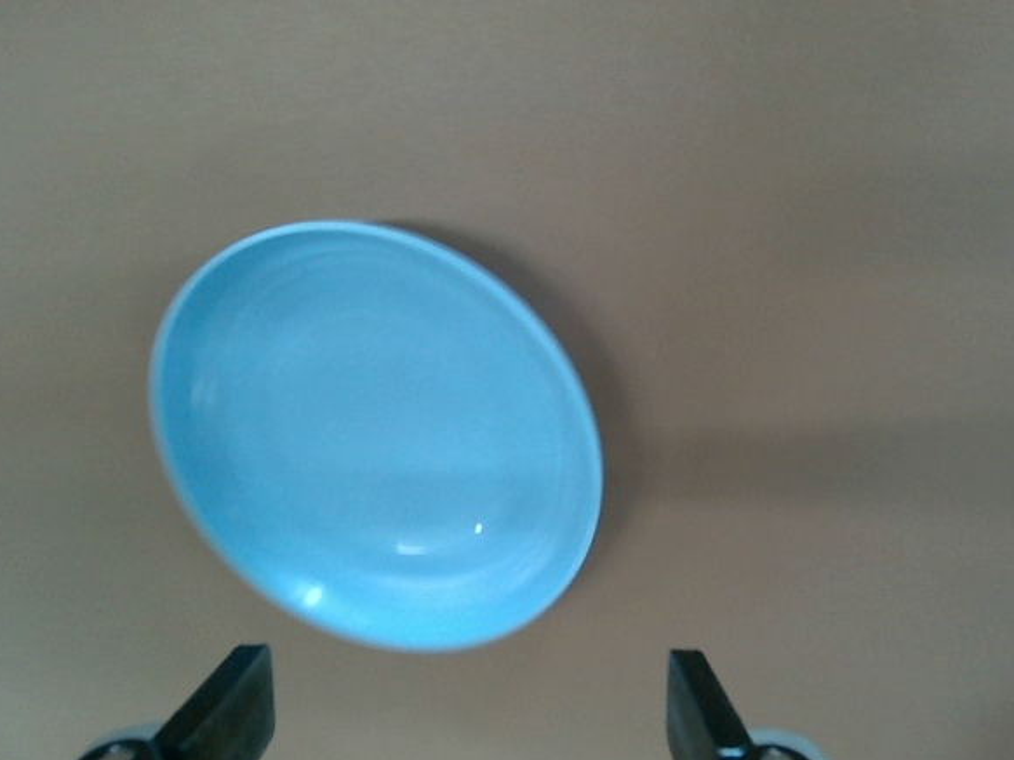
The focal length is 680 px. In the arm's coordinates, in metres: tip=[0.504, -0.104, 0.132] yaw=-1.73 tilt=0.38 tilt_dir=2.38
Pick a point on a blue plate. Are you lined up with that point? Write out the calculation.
Blue plate: pixel (374, 430)
Where the gripper would land: (558, 442)
Gap right in the picture ≈ -0.084 m
Gap up in the picture ≈ -0.005 m
Picture right, in the arm's axes = (cos(yaw), sin(yaw)) = (cos(-1.73), sin(-1.73)) = (-0.159, -0.987)
Picture up, in the arm's axes = (-sin(yaw), cos(yaw)) = (0.987, -0.159)
Move = gap right × picture right + gap up × picture up = -0.084 × (-0.159, -0.987) + (-0.005) × (0.987, -0.159) = (0.008, 0.084) m
Goal = tip + move = (0.504, -0.104) + (0.008, 0.084) = (0.512, -0.020) m
Distance to move = √(0.008² + 0.084²) = 0.084 m
Lined up (within 0.02 m)? 0.084 ≥ 0.02, so no
